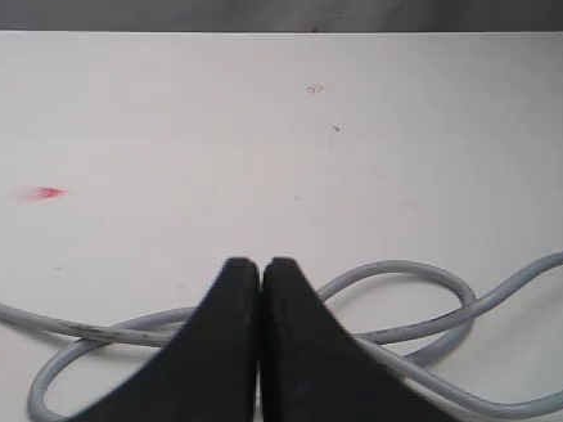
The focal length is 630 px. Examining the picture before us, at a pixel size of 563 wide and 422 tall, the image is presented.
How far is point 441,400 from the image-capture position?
1.052 feet

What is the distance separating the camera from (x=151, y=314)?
35.4 centimetres

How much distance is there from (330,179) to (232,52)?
9.01 inches

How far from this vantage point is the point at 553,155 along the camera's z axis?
490 mm

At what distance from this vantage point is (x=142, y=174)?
1.505 feet

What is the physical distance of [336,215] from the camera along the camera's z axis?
1.406 feet

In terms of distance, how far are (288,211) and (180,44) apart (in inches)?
11.31

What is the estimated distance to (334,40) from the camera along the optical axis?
0.649m

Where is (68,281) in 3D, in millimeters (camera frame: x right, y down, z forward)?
(-125, 41, 374)

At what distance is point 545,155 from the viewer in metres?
0.490

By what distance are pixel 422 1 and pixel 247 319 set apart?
0.935m

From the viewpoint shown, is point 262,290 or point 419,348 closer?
point 262,290

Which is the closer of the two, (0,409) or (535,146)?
(0,409)

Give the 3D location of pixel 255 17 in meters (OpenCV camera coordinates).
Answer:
(-0.039, -0.292, 0.936)

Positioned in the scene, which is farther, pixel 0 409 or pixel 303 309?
pixel 0 409

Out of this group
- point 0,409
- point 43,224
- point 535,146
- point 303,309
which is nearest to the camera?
point 303,309

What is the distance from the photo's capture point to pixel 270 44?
638 mm

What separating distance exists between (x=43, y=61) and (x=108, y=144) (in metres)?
0.176

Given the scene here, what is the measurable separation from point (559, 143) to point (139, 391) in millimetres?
495

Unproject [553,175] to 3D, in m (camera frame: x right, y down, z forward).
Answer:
(0.195, -0.026, 0.469)

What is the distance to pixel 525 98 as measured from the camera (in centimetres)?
55.9

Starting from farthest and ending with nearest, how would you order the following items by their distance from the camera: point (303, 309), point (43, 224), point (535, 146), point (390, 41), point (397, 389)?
point (390, 41) > point (535, 146) > point (43, 224) > point (303, 309) > point (397, 389)

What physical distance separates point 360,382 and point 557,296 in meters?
0.336
